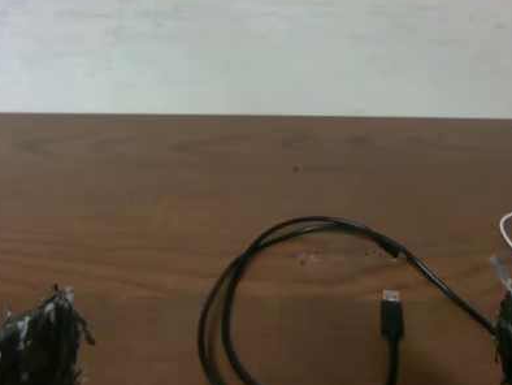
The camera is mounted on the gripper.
Horizontal alignment with the black USB plug at column 390, row 305 requires moving which way, left or right? Answer in a sentence. Answer: In this image, the black USB plug at column 390, row 305 sits on the gripper's right.
Tool tip moves 70 millimeters along its heading. Still short of the black USB plug at column 390, row 305 afterwards? (yes/no) Answer: Yes
